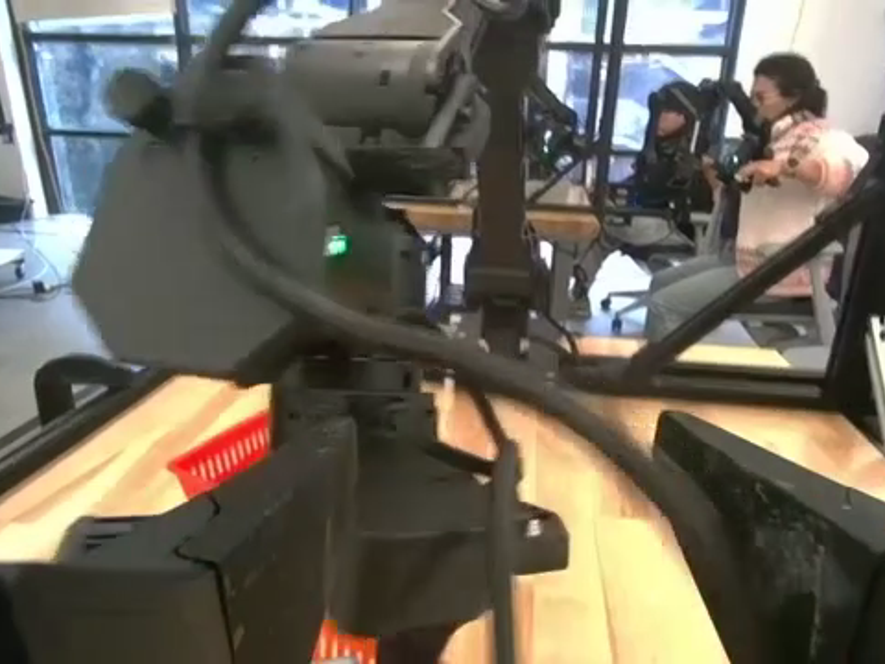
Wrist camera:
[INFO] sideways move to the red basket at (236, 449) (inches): left: 7
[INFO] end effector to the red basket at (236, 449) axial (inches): 12
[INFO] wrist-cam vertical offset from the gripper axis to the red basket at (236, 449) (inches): down: 7
